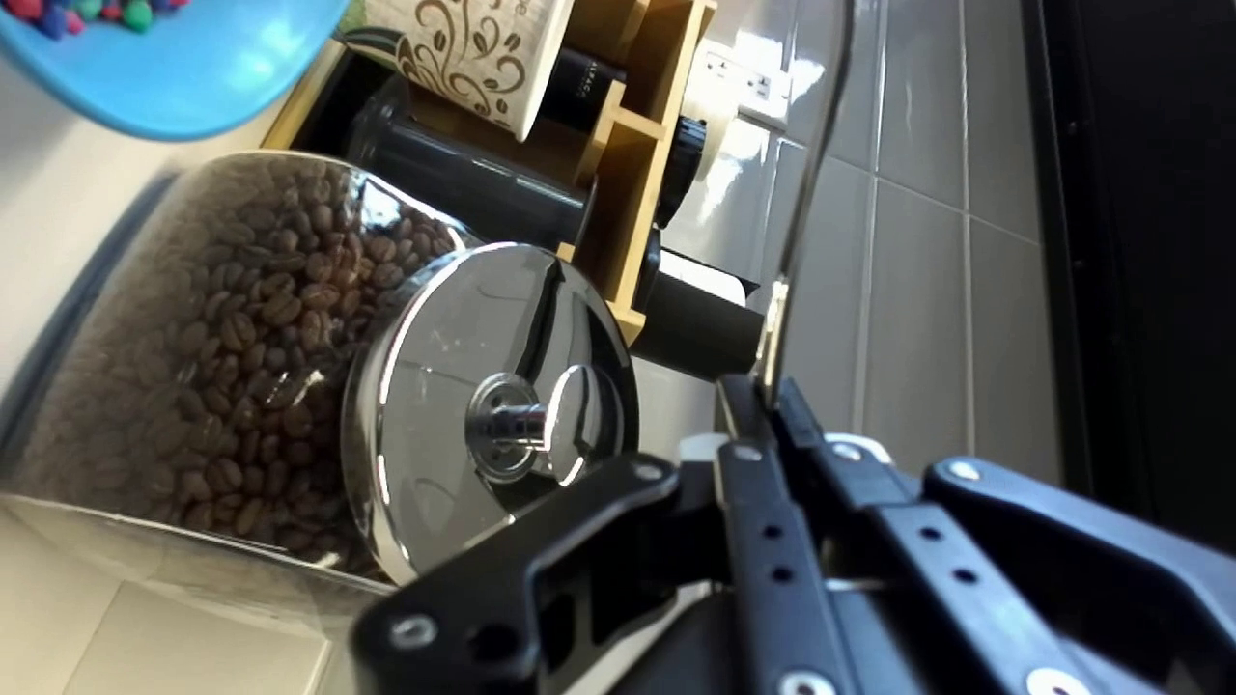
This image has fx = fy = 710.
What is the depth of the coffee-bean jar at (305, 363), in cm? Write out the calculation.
Real size: about 18.0 cm
Opposite edges: (88, 307), (627, 448)
Apparent size = sqrt((627 - 88)^2 + (448 - 307)^2) = 557 px
Depth = focal length * real size / apparent size = 710 * 18.0 / 557 = 22.9 cm
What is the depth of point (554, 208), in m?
0.394
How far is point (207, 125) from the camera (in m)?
0.141
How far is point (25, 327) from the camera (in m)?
0.216
